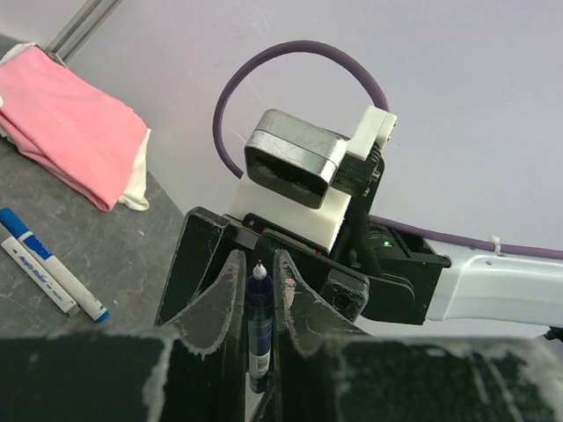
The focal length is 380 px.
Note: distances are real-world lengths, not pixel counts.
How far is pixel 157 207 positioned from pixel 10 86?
0.259 meters

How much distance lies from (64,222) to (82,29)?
44.9 cm

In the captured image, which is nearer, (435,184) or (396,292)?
(396,292)

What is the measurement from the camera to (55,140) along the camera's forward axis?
45.1 cm

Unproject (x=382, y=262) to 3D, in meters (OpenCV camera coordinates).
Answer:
(0.070, 0.036, 0.268)

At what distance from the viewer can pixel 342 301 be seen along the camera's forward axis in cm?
18.1

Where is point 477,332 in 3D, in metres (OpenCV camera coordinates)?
(0.344, 0.214, 0.678)

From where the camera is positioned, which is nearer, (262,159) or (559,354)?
(262,159)

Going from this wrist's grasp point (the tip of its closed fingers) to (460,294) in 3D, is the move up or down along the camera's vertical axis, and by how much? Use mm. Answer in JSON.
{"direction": "down", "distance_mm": 44}

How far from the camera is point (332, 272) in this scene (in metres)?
0.187

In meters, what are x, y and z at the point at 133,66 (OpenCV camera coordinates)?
(-0.275, -0.268, 0.691)

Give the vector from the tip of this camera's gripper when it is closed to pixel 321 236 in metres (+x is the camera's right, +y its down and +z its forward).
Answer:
(0.029, -0.006, 0.052)

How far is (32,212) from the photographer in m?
0.389

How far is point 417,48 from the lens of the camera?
2.015 feet

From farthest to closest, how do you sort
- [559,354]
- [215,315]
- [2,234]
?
1. [559,354]
2. [2,234]
3. [215,315]

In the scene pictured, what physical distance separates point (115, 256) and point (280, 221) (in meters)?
0.328

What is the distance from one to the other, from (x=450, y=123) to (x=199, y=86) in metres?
0.434

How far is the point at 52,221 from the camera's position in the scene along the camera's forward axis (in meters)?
0.406

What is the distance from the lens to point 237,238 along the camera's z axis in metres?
0.195

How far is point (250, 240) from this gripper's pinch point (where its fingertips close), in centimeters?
4.8

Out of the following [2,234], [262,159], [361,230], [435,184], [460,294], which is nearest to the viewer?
[262,159]

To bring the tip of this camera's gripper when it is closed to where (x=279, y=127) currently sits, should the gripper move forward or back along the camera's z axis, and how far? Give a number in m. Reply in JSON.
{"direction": "forward", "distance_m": 0.022}

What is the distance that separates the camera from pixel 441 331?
0.690 metres

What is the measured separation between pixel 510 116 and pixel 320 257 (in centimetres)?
56.2

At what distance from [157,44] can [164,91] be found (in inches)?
3.32

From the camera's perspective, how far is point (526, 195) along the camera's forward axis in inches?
24.55

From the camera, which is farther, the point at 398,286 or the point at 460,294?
the point at 460,294
